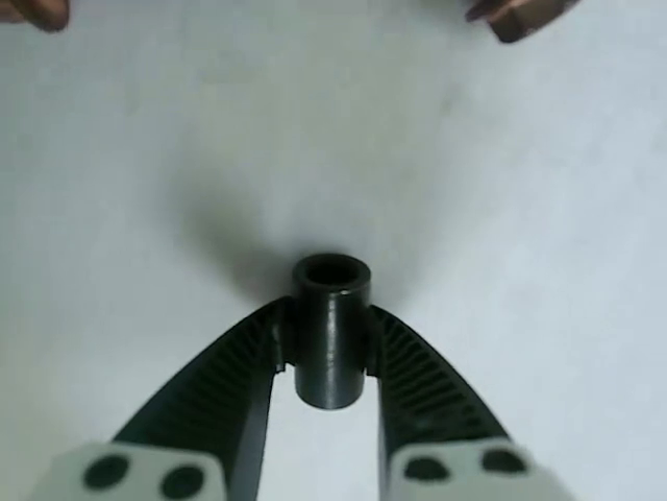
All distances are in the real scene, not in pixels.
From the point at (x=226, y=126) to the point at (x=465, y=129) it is 6.4 cm.
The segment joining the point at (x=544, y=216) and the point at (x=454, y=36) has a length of 5.6 cm.
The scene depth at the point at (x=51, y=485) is 7.0 cm.
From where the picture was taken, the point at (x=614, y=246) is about 13.8 cm away.
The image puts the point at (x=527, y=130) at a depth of 12.4 cm.
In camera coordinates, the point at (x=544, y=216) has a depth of 13.5 cm.
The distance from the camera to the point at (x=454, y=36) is 11.6 cm.
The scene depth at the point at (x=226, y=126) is 12.7 cm.
